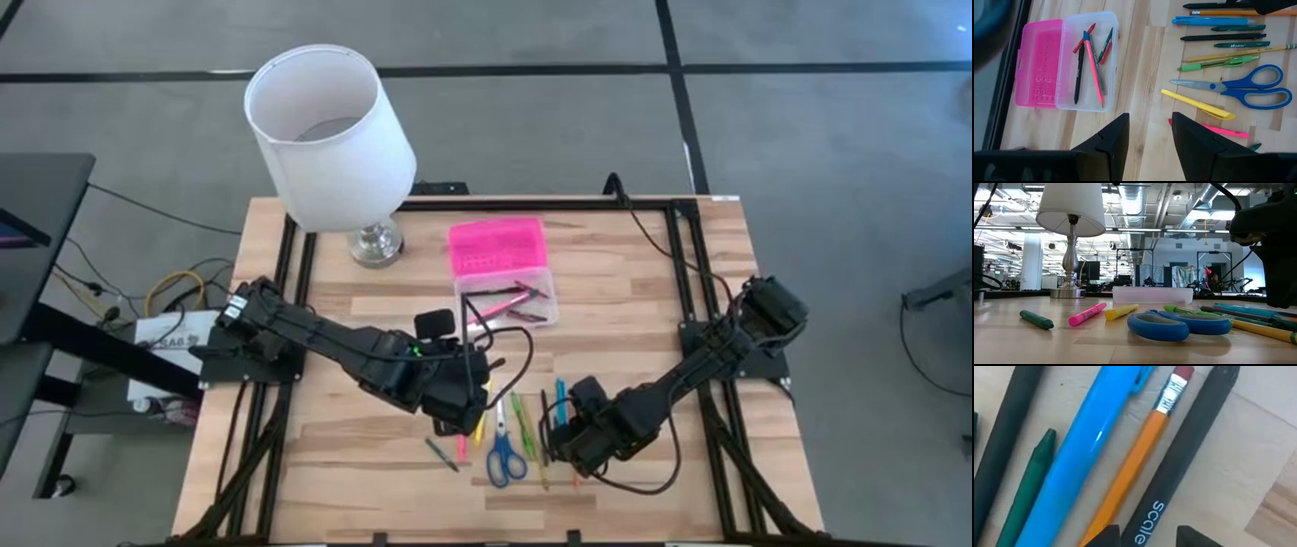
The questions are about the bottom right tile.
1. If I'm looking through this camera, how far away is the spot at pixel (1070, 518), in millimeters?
I'd estimate 126 millimeters.
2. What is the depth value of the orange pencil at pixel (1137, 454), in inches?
It's 4.7 inches away.
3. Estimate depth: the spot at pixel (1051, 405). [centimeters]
It's 12.5 centimeters away.
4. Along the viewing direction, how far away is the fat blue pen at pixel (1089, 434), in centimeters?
About 11.6 centimeters.
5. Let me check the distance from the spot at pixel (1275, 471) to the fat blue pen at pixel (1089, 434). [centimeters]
Estimated: 7.2 centimeters.
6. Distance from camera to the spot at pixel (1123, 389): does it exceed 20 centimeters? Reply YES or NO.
NO.
